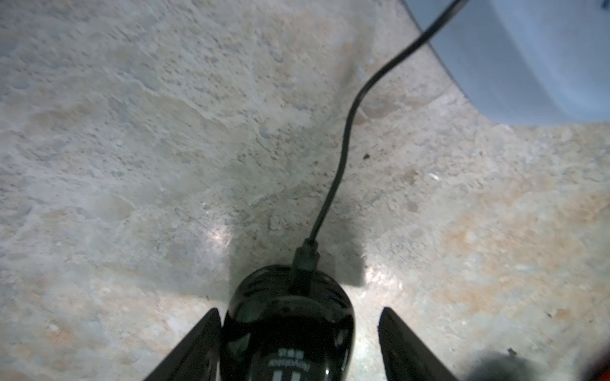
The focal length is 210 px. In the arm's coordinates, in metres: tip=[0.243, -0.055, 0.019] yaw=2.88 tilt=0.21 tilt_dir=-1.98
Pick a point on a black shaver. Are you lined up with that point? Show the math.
Black shaver: pixel (286, 329)
Where the gripper would land: (301, 315)
Error right in the picture ≈ -0.006 m
Error up in the picture ≈ 0.013 m (measured in the arm's xy plane; from this camera angle, the point appears below the landing spot)
Picture right, in the arm's axes = (cos(yaw), sin(yaw)) = (cos(2.88), sin(2.88)) = (-0.966, 0.259)
Picture up, in the arm's axes = (-sin(yaw), cos(yaw)) = (-0.259, -0.966)
Move = error right × picture right + error up × picture up = -0.006 × (-0.966, 0.259) + 0.013 × (-0.259, -0.966) = (0.002, -0.014) m
Goal = tip + move = (0.243, -0.055) + (0.002, -0.014) = (0.245, -0.069) m
Distance to move = √(0.002² + (-0.014)²) = 0.014 m
Lined up (within 0.02 m)? 0.014 < 0.02, so yes
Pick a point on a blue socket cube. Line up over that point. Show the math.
Blue socket cube: pixel (528, 56)
Where the gripper would land: (301, 315)
Error right in the picture ≈ 0.061 m
Error up in the picture ≈ 0.093 m
Picture right, in the arm's axes = (cos(yaw), sin(yaw)) = (cos(2.88), sin(2.88)) = (-0.966, 0.259)
Picture up, in the arm's axes = (-sin(yaw), cos(yaw)) = (-0.259, -0.966)
Move = error right × picture right + error up × picture up = 0.061 × (-0.966, 0.259) + 0.093 × (-0.259, -0.966) = (-0.083, -0.074) m
Goal = tip + move = (0.243, -0.055) + (-0.083, -0.074) = (0.160, -0.129) m
Distance to move = √((-0.083)² + (-0.074)²) = 0.111 m
Already lined up (within 0.02 m)? 0.111 ≥ 0.02, so no
